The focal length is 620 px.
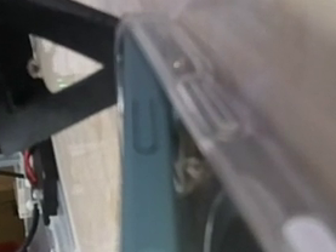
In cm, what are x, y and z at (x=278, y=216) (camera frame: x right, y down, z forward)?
(1.6, 1.3, 8.6)

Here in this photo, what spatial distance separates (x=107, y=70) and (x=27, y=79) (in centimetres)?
4.4

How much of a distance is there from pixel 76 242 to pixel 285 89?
1.004 ft

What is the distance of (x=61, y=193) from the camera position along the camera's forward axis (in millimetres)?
429

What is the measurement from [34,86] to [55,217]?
0.293 meters

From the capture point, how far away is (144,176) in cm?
8.6

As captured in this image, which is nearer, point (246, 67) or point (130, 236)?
point (130, 236)

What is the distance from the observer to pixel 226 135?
0.333 feet

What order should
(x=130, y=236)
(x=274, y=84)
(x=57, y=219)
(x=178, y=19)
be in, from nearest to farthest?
(x=130, y=236), (x=274, y=84), (x=178, y=19), (x=57, y=219)

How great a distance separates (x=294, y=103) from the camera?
9.4cm

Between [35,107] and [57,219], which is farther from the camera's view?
[57,219]

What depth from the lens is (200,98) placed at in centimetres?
11.1

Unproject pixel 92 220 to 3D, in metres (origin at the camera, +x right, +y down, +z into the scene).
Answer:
(-0.037, 0.048, 0.306)

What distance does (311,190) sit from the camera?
3.58 inches

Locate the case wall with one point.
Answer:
[283, 217]

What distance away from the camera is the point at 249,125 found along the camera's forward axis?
0.106 m

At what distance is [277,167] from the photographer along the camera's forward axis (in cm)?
9.6

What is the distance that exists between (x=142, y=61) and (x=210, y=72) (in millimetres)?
14
